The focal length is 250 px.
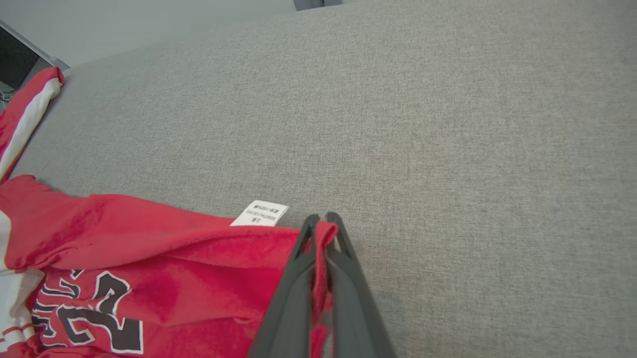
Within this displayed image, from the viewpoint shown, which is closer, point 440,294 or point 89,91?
point 440,294

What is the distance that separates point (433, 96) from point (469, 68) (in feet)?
0.133

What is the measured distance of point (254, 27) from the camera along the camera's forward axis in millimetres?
309

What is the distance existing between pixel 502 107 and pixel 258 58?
231 millimetres

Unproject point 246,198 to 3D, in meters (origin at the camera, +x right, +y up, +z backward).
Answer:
(-0.055, 0.000, -0.187)

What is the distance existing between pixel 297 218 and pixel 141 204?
5.10 inches

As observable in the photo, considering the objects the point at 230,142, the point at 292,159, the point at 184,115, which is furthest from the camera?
the point at 184,115

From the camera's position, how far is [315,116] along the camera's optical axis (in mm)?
202

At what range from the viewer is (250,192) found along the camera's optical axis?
0.188 meters

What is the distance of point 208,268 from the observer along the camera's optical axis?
0.157 metres

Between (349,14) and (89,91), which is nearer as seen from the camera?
(349,14)

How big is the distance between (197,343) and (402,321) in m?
0.128

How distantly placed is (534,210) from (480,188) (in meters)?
0.031

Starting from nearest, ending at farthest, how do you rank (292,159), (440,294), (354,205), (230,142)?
(440,294) → (354,205) → (292,159) → (230,142)

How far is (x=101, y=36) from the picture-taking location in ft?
2.412

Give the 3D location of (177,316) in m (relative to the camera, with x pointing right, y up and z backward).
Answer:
(-0.091, -0.077, -0.156)

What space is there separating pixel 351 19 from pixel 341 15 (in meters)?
0.021

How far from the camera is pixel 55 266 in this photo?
193mm

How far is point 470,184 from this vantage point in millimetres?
152

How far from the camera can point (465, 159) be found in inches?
6.26

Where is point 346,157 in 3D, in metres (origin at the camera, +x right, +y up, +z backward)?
(0.020, 0.030, -0.179)

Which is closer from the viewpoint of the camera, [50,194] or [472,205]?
[472,205]

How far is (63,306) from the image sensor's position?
0.183 m
